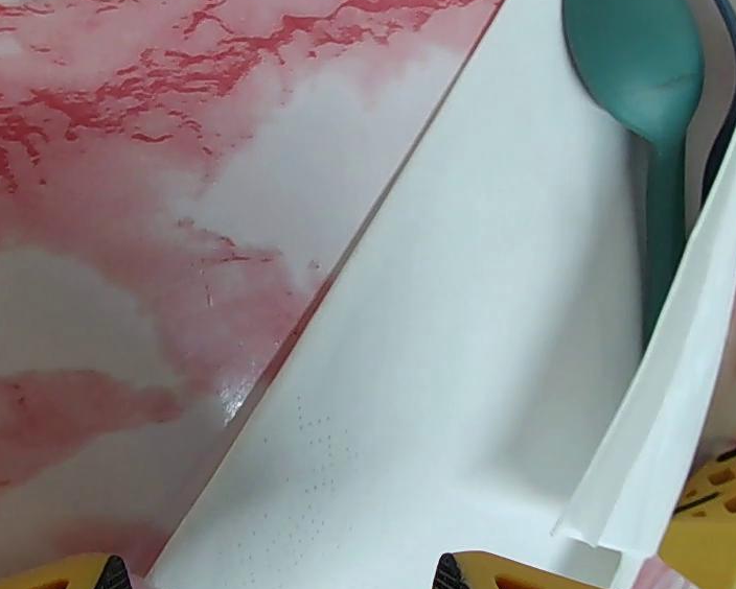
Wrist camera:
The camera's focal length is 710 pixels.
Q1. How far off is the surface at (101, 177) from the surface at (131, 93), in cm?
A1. roughly 1.1 cm

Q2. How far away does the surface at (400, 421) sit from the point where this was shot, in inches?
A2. roughly 5.0 in

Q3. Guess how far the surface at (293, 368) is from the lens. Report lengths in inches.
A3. roughly 4.3 in

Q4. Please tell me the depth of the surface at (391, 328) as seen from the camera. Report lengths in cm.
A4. roughly 12.0 cm

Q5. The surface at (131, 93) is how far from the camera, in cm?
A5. roughly 8.3 cm

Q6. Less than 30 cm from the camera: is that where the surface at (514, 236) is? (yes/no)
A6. yes

